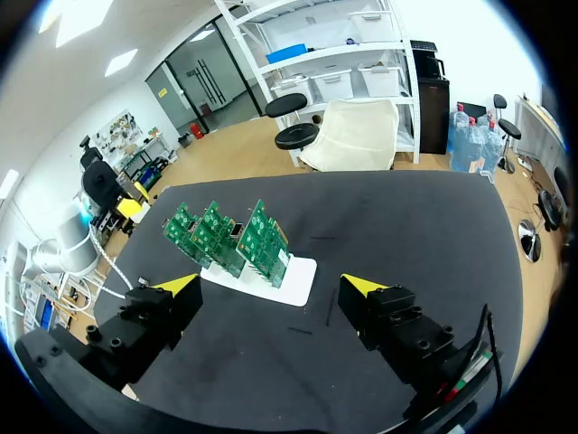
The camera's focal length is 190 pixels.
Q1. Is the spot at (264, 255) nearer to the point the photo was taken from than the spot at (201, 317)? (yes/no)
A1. Yes.

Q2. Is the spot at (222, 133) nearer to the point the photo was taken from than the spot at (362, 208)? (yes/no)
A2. No.

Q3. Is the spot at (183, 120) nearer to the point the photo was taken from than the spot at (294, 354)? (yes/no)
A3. No.

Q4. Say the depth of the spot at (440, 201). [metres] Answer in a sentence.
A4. Relative to the camera, the spot at (440, 201) sits at a depth of 0.261 metres.

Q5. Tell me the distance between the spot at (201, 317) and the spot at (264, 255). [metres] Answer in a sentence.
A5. The straight-line distance between the spot at (201, 317) and the spot at (264, 255) is 0.204 metres.

